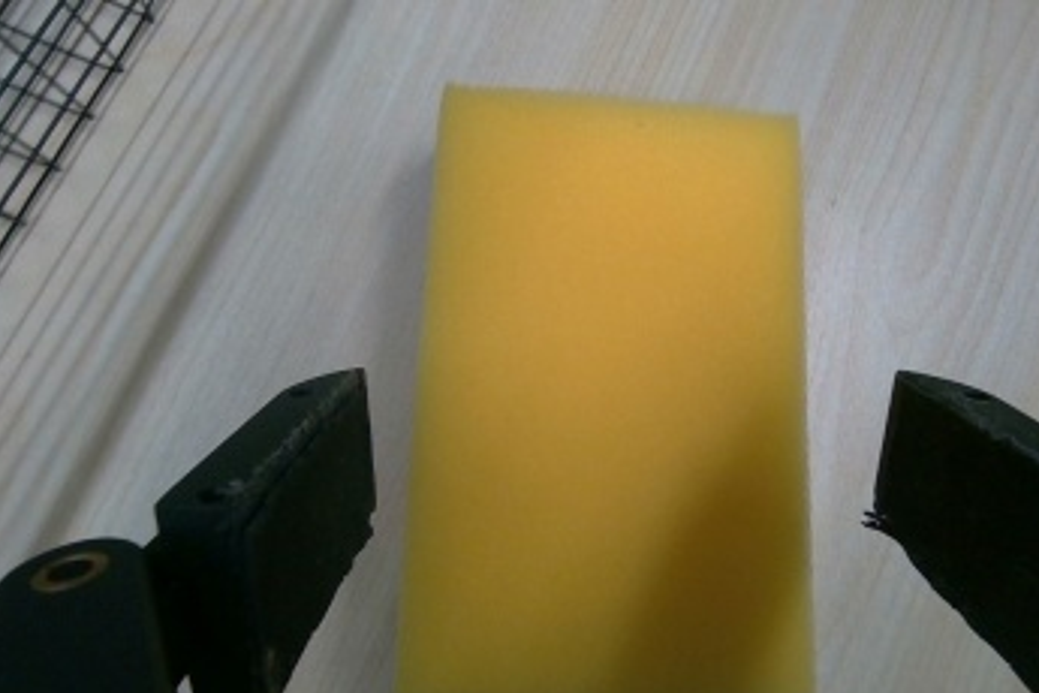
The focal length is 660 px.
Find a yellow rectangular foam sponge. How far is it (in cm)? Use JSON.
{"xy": [606, 592], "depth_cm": 10.8}
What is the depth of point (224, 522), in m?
0.061
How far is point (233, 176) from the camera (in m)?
0.142
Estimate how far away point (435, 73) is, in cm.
15.1
